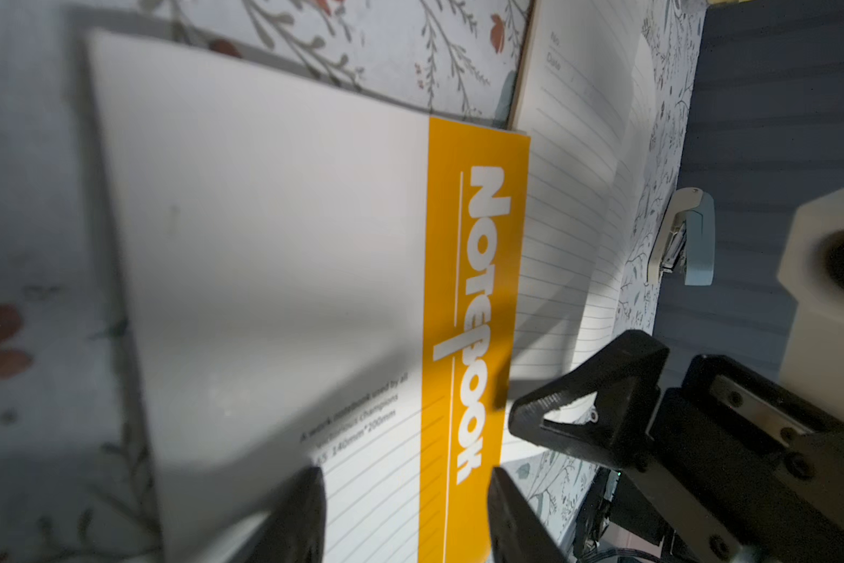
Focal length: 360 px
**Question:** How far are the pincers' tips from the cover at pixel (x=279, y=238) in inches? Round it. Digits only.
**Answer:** 3

